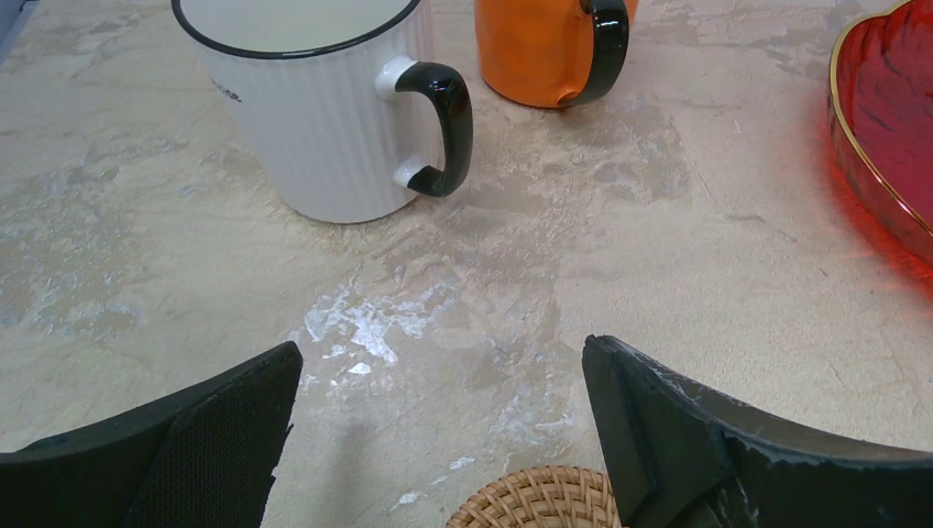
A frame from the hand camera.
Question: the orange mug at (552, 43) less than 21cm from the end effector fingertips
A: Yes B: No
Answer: A

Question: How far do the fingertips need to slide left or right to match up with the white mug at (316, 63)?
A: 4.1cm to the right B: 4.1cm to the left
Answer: B

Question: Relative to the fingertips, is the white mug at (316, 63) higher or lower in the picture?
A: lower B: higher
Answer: B

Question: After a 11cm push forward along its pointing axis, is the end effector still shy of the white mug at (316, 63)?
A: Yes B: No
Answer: B

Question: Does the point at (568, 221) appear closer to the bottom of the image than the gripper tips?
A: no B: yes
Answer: A

